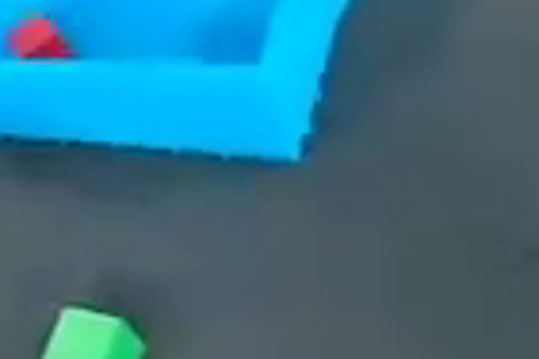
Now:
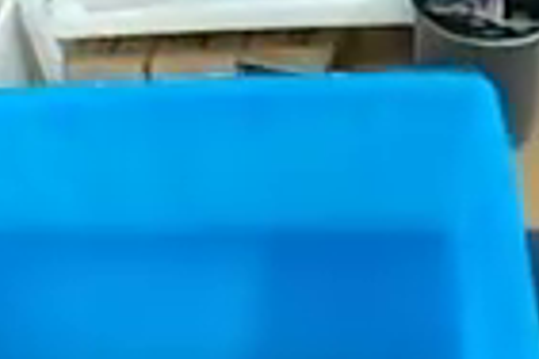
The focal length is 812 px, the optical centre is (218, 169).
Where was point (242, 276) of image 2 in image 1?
out of view
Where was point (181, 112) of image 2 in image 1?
out of view
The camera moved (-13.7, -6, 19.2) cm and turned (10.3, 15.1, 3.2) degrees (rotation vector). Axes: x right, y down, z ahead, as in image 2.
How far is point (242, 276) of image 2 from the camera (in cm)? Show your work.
In image 1: out of view, so can't triangulate
Estimated depth ≈ 29.6 cm
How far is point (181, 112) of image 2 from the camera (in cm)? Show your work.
In image 1: out of view, so can't triangulate
Estimated depth ≈ 27.5 cm
